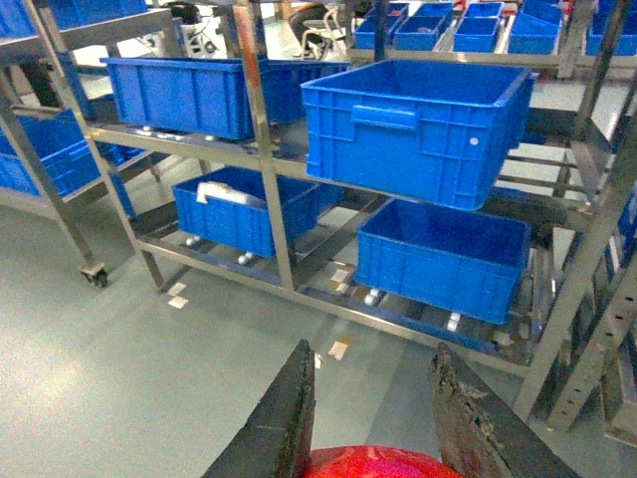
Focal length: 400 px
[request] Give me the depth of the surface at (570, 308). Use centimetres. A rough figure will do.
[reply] 75 centimetres
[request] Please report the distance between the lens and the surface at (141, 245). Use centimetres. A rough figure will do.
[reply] 139 centimetres
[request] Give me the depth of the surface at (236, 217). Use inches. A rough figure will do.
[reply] 49 inches
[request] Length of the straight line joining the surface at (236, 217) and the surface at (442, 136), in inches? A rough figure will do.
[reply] 32 inches
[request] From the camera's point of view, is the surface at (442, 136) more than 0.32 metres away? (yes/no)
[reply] Yes
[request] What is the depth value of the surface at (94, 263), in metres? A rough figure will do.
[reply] 1.55 metres
